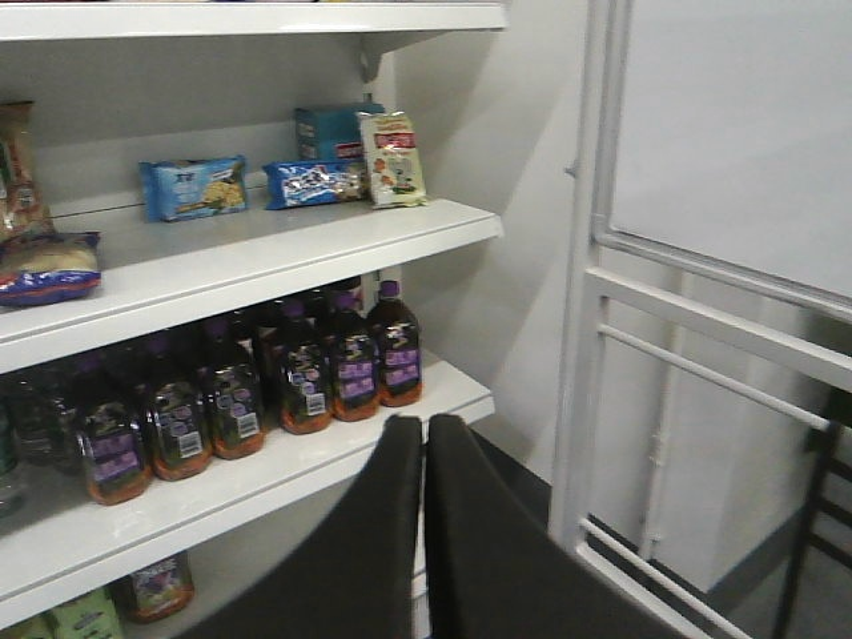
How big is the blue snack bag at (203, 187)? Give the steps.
Actual size ≈ 14.5 cm
Edge pixels: (144, 192), (244, 184)
Apparent size = sqrt((244 - 144)^2 + (192 - 184)^2) = 100 px
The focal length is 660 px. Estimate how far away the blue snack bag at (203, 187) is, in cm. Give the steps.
Depth = focal length * actual size / apparent size = 660 * 14.5 / 100 = 95.7 cm
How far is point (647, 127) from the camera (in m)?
0.60
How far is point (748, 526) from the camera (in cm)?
115.6
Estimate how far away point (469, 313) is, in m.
1.46
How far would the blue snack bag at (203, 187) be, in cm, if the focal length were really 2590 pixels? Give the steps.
Depth = focal length * actual size / apparent size = 2590 * 14.5 / 100 = 375.6 cm
